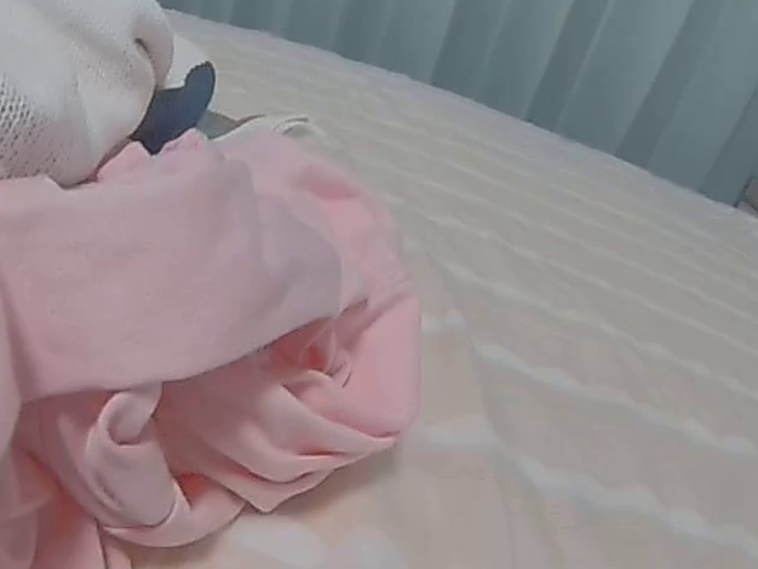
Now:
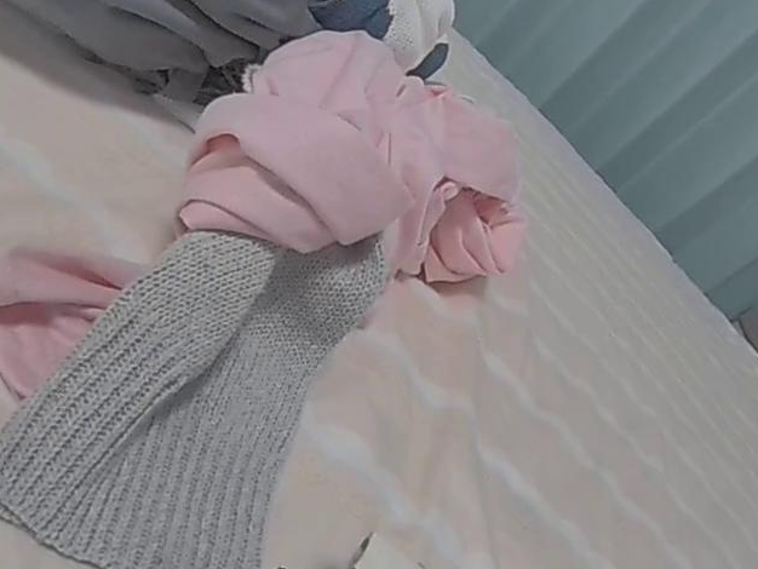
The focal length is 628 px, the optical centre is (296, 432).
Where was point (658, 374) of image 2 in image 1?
[719, 361]
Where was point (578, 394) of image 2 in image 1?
[628, 525]
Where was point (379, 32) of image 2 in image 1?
out of view
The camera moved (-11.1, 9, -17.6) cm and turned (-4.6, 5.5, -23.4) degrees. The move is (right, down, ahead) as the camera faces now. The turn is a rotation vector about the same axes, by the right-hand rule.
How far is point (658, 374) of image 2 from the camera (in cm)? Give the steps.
Same point in image 1: (719, 361)
Lens distortion: too large to triangulate
Depth by eye ≈ 57.6 cm
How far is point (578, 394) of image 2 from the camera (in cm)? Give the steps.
Same point in image 1: (628, 525)
Lens distortion: too large to triangulate
Depth by eye ≈ 42.0 cm
